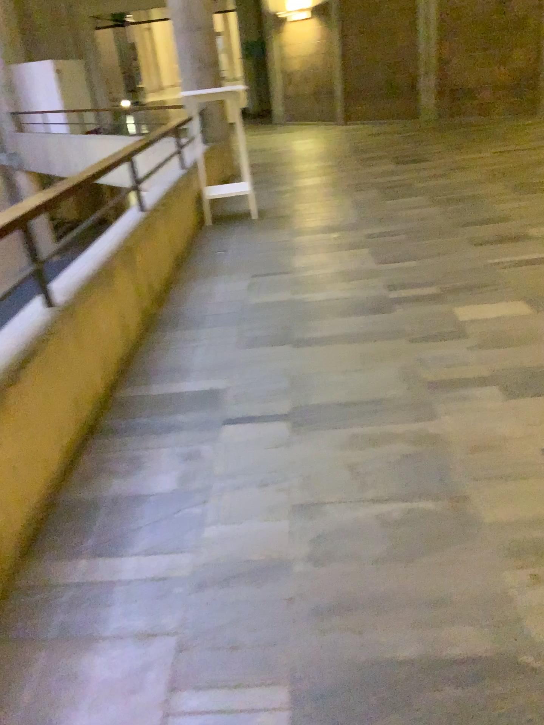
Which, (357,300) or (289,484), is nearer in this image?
(289,484)

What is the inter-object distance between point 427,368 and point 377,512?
1.02 metres

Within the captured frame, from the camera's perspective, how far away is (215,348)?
10.9 feet

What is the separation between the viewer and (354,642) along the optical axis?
1578 millimetres

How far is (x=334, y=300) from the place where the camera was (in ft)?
12.3

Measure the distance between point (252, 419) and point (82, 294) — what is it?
3.24 ft

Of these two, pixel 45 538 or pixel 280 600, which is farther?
pixel 45 538

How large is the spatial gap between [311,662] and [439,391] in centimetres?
142

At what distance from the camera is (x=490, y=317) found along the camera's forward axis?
3256 millimetres

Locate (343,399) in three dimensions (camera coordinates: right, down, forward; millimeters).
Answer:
(321, 199, 2678)

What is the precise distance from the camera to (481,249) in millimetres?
4328

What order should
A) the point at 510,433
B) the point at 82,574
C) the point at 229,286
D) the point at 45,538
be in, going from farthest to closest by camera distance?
the point at 229,286 → the point at 510,433 → the point at 45,538 → the point at 82,574

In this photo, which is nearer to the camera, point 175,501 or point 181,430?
point 175,501

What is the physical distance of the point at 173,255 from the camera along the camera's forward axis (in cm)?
452

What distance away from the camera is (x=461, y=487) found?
6.78 feet

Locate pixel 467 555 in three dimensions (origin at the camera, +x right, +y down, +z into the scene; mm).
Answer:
(586, 597, 1794)

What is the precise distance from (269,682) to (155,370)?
6.18 ft

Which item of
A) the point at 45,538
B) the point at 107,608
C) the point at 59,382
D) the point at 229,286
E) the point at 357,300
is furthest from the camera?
the point at 229,286

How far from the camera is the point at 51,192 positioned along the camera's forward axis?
253 centimetres

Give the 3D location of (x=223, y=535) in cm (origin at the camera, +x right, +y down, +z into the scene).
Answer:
(-16, 60, 200)

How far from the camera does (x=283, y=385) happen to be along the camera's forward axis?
286cm

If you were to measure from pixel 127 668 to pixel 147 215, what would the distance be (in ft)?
10.1

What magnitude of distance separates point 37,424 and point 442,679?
1.60 meters
